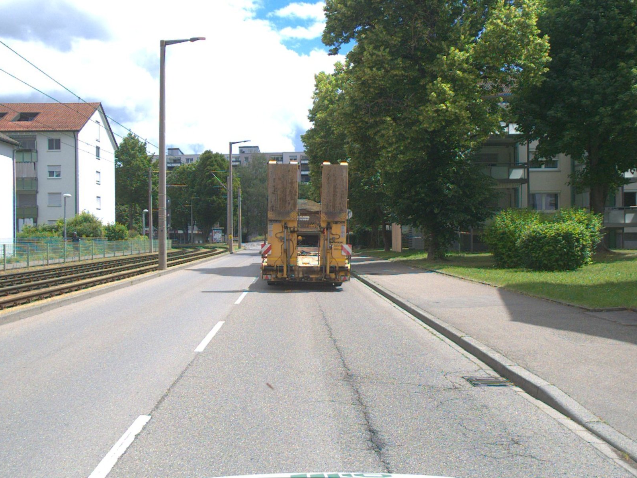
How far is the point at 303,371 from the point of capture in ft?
24.3

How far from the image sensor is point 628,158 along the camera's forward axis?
29.9 meters

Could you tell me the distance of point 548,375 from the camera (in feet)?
22.5

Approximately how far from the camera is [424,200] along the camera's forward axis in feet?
97.9

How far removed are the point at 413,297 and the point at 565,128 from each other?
19.4 m

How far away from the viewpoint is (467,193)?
29.6 meters

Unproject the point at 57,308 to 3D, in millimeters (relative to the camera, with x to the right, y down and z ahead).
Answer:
(-5301, 1339, 12996)

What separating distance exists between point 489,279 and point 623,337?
31.9 ft

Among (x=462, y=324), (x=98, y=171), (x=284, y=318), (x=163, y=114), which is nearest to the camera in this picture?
(x=462, y=324)

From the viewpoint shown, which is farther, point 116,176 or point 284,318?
point 116,176

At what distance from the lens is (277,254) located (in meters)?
17.7

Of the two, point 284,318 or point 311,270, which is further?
point 311,270

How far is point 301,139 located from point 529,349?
47.9 m

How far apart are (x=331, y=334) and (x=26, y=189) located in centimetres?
6357

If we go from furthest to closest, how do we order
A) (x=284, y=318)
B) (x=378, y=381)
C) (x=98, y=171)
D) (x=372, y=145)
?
(x=98, y=171), (x=372, y=145), (x=284, y=318), (x=378, y=381)

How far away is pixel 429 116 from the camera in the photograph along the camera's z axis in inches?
1036

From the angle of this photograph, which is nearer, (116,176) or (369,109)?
(369,109)

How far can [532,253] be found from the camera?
74.8ft

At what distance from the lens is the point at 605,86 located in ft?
93.1

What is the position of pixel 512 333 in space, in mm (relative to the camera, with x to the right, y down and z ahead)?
(2851, 1324, 9520)

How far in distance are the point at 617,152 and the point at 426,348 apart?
26899 millimetres

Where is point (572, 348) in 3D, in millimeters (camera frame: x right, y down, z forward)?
(3255, 1335, 8309)

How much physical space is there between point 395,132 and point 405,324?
18.2m
